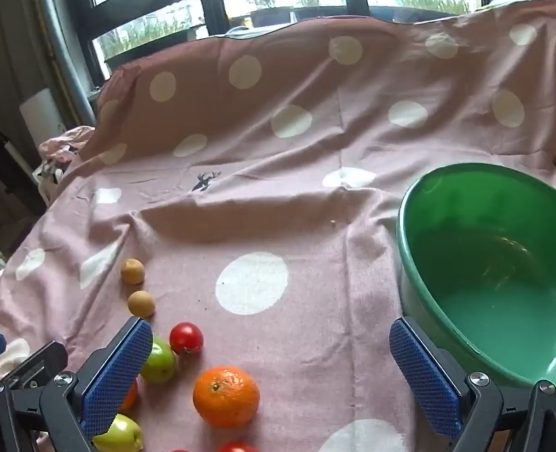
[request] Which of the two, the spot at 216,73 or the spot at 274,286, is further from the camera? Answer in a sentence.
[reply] The spot at 216,73 lies farther out.
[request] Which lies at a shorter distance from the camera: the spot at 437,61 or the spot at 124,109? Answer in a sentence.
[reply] The spot at 437,61 is in front.
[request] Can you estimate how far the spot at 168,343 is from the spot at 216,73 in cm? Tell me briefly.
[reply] roughly 49.1 centimetres
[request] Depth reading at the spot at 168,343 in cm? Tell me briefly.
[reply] Estimated at 21.3 centimetres.
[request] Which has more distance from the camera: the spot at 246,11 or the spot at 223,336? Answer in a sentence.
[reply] The spot at 246,11 is the more distant one.
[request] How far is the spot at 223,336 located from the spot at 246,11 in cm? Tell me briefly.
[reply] Somewhere around 125.6 centimetres.
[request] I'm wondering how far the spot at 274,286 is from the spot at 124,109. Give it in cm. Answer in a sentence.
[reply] It comes to 55.4 centimetres.
